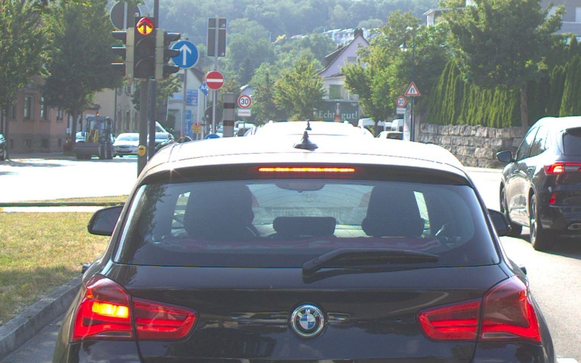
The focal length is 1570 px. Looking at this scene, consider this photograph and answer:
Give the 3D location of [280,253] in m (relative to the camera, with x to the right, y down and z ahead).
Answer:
(-0.03, 0.24, 5.26)

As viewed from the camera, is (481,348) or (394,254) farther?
(394,254)

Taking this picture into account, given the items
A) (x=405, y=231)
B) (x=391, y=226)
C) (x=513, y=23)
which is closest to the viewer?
(x=405, y=231)

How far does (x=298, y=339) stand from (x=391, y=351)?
0.96 ft

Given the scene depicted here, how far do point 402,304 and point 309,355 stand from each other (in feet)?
1.08

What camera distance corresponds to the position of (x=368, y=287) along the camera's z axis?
4922 millimetres

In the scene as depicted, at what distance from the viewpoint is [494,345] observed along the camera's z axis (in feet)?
16.3

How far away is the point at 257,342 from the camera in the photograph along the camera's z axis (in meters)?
4.68

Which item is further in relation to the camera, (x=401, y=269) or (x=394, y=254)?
(x=394, y=254)

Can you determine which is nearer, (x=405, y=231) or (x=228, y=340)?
(x=228, y=340)

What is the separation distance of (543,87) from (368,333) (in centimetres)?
6112

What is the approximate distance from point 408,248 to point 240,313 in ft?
2.37

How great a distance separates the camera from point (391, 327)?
4894 millimetres

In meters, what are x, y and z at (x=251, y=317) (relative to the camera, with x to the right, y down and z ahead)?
(-0.12, 0.42, 4.87)

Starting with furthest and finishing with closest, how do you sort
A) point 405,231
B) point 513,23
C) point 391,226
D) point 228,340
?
point 513,23
point 391,226
point 405,231
point 228,340

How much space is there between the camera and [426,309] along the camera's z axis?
16.1 ft

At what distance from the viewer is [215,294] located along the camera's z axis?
4.97 meters

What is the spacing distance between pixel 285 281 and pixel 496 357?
27.7 inches

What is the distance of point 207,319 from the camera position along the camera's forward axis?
4.95m

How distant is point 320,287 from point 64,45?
74065 mm

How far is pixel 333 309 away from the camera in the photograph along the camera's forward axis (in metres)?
4.86

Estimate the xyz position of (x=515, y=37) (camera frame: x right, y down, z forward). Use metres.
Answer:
(8.76, -5.58, 60.80)

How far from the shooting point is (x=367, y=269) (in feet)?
16.3
